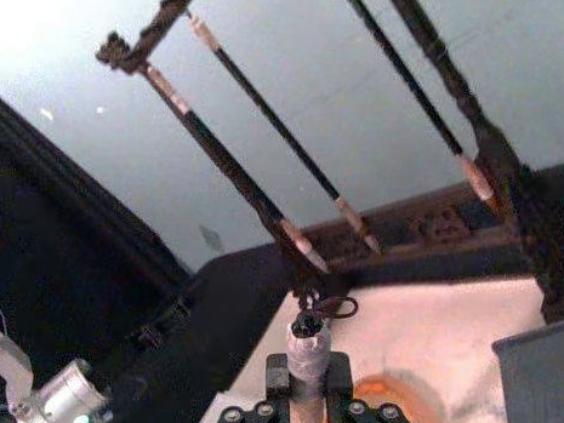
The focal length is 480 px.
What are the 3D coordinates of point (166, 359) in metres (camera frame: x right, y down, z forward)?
(-0.189, 0.244, 0.783)

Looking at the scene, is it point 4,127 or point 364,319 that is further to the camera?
point 4,127

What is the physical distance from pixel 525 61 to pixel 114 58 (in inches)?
14.93

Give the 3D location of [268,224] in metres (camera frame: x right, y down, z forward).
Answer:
(-0.014, 0.014, 0.502)

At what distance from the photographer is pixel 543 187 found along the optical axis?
0.337m

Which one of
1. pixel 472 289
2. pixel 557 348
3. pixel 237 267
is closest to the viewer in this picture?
pixel 557 348

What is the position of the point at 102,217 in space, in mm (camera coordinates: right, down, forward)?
(-408, 14, 1086)

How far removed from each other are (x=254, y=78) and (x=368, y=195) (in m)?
0.218

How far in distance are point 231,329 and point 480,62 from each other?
48.1 centimetres

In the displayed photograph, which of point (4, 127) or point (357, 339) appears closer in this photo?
point (357, 339)

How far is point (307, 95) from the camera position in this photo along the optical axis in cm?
58.7

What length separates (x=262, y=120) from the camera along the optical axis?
26.03 inches

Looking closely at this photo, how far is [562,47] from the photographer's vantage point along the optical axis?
40.1 centimetres

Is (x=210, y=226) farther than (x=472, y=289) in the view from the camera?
Yes

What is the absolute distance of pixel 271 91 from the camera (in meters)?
0.615

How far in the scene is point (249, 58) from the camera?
0.595 m

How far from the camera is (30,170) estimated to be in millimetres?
1038

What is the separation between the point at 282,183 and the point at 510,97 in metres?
0.364

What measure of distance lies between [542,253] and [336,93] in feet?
1.039

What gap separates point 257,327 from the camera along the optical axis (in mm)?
641

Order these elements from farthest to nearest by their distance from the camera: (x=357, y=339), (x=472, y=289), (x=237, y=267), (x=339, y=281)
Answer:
(x=237, y=267), (x=339, y=281), (x=357, y=339), (x=472, y=289)

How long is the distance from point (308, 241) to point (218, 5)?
301mm

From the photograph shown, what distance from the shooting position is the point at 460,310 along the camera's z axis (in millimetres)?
405
